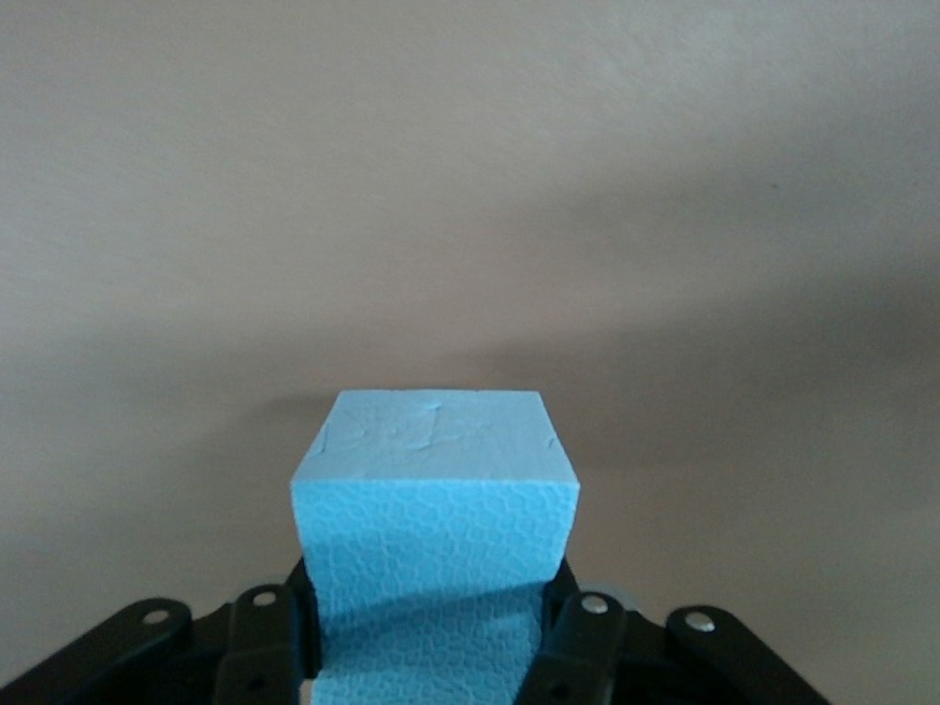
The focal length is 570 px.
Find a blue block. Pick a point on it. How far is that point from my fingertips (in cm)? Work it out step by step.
Where the fingertips would meet: at (438, 574), depth ≈ 16.4 cm
Blue block: at (435, 498), depth ≈ 12.3 cm
Forward = object depth − fingertip depth = 12.3 − 16.4 = -4.1 cm
Right of the fingertips ≈ 0.2 cm
Down from the fingertips ≈ -3.2 cm
Straight-line distance = √(forward² + right² + down²) = √((-4.1)² + 0.2² + (-3.2)²) = 5.2 cm
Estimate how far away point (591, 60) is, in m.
0.207
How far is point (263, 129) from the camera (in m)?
0.190
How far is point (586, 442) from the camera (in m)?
0.241
